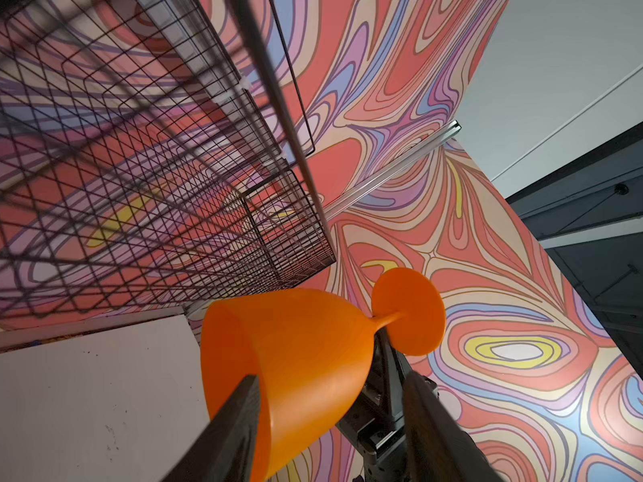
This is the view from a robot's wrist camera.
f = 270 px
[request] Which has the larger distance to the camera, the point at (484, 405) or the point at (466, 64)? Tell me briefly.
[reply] My answer is the point at (484, 405).
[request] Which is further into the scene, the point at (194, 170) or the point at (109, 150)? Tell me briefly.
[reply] Probably the point at (194, 170).
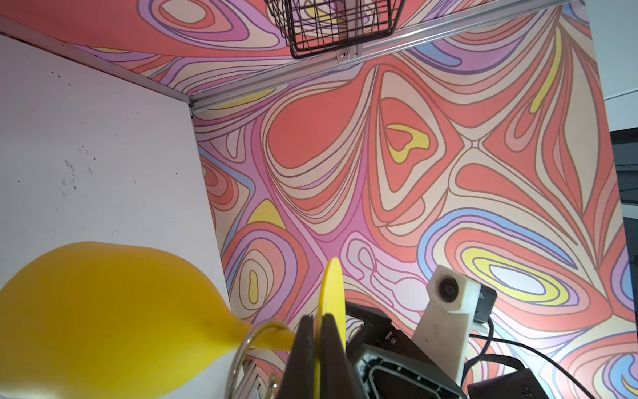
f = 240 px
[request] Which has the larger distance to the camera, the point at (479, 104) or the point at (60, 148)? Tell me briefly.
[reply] My answer is the point at (479, 104).
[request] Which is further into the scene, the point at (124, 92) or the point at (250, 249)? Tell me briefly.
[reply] Probably the point at (250, 249).
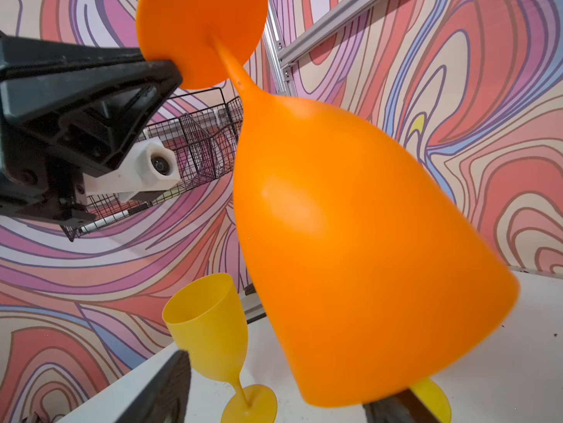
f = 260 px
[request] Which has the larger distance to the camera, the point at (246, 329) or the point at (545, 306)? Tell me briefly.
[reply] My answer is the point at (545, 306).
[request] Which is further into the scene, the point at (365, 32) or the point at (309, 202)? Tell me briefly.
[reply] Probably the point at (365, 32).
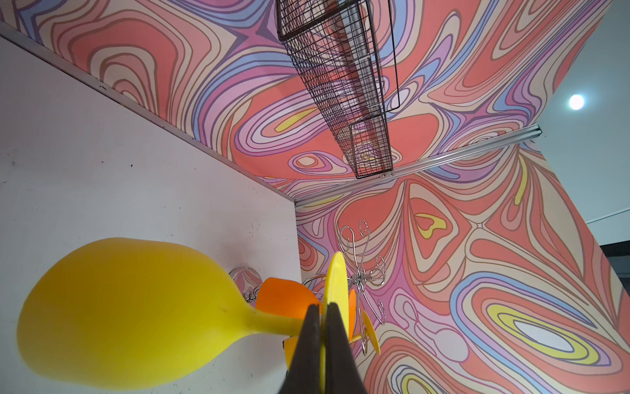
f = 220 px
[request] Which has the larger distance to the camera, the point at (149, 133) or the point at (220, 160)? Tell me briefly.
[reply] My answer is the point at (220, 160).
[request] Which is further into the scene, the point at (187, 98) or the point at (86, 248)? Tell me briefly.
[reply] Probably the point at (187, 98).
